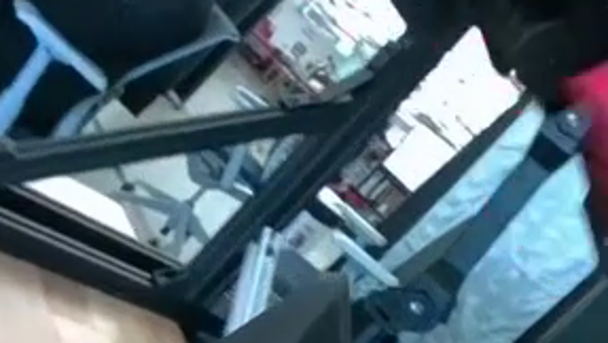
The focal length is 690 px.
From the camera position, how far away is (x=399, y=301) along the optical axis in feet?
2.360

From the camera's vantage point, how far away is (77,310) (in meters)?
0.509

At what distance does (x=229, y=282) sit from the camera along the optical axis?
1.951ft

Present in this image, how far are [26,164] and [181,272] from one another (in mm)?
166

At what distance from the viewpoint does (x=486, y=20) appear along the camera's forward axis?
236 mm

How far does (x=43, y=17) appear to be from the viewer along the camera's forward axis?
5.262ft

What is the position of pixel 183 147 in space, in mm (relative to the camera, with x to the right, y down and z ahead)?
(-84, -17, 521)

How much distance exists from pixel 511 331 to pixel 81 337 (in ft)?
5.044

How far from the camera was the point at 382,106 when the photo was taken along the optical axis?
550 mm

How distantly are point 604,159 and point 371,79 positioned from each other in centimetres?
42.8

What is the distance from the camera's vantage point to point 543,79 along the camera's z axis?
20.5cm

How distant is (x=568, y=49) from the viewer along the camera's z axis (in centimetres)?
19.7

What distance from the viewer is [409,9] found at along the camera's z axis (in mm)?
307

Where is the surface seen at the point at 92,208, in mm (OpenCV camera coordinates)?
(-181, 33, 641)

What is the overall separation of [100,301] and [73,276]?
0.028m

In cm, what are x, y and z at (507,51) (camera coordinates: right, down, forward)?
(6.5, -3.8, 21.3)
